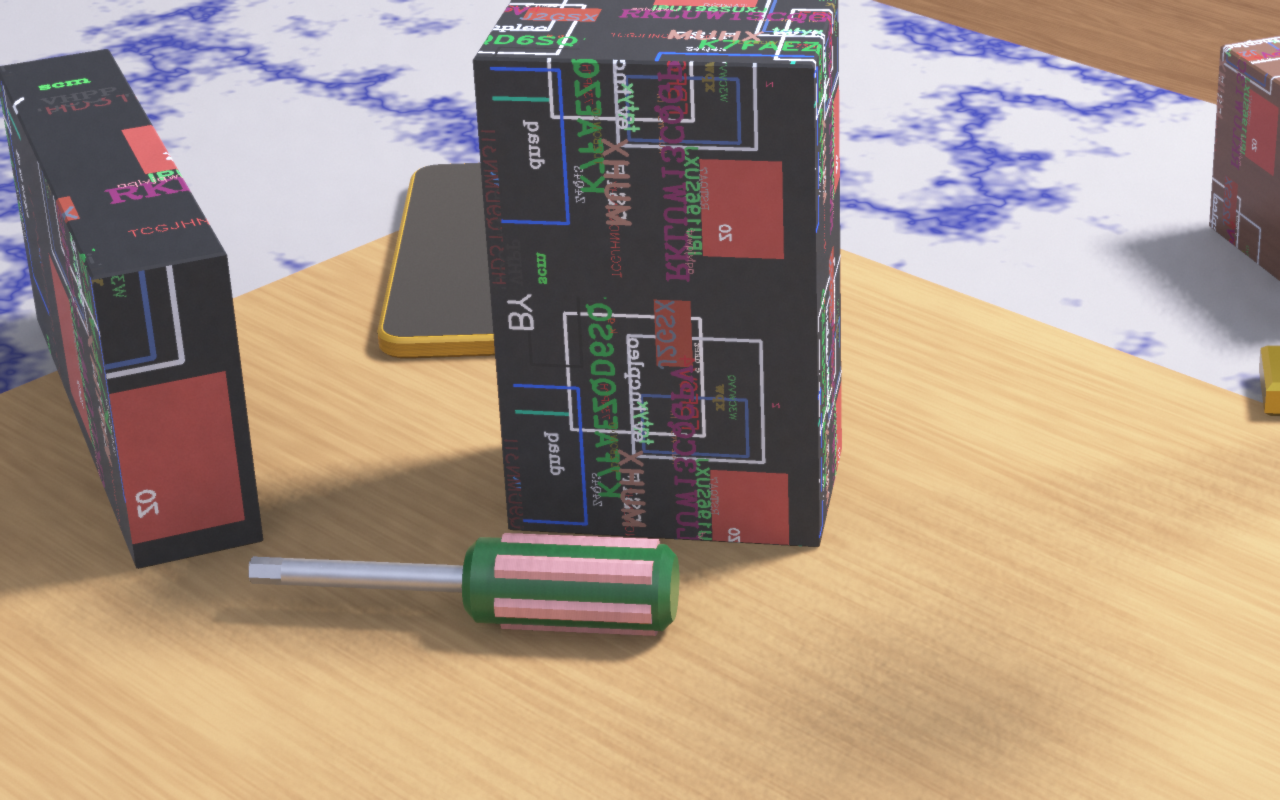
> How far do you reckon the box near 665,265 is from the spot at 659,87 in cm? Round it. Digits only.
5
> Report the point-to-point distance between the screwdriver near 522,581 and the spot at 125,58. Give it in cm. Round it. Digits only.
53
> What distance separates the box near 665,265 from the camera in cm? Round it. Digits only.
75
> Looking at this photo, what's the depth of the spot at 769,284 in cm? Round it. Digits only.
75
